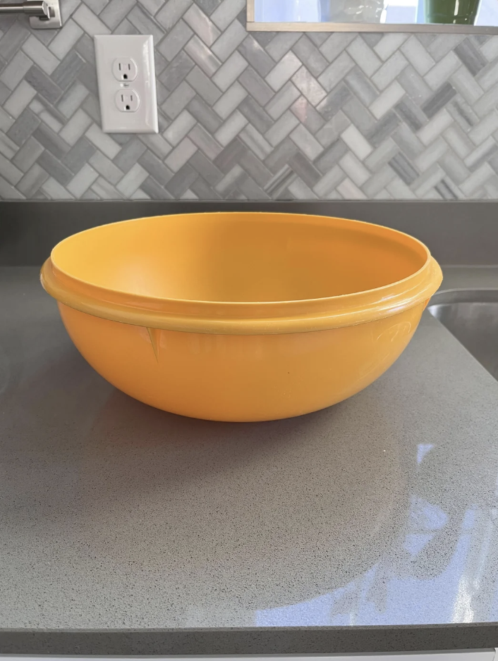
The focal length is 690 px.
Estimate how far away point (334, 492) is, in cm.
51.7
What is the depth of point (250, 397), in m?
0.520
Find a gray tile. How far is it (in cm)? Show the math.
Position in the image: (256, 56)
Edges: (244, 39), (269, 72)
Size in the image = √((269 - 244)² + (72 - 39)²) = 41 px
Real size ≈ 5.0 cm
Depth = focal length × real size / size in the image = 690 × 5.0 / 41 = 84.1 cm
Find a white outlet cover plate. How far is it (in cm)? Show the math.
Position in the image: (138, 84)
Edges: (121, 34), (132, 132)
Size in the image = √((132 - 121)² + (132 - 34)²) = 99 px
Real size ≈ 11.9 cm
Depth = focal length × real size / size in the image = 690 × 11.9 / 99 = 82.9 cm
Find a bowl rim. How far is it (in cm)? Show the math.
Position in the image: (249, 309)
Edges: (51, 295), (438, 287)
Size in the image = √((438 - 51)² + (295 - 287)²) = 387 px
Real size ≈ 27.5 cm
Depth = focal length × real size / size in the image = 690 × 27.5 / 387 = 49.0 cm
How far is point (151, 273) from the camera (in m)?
0.756
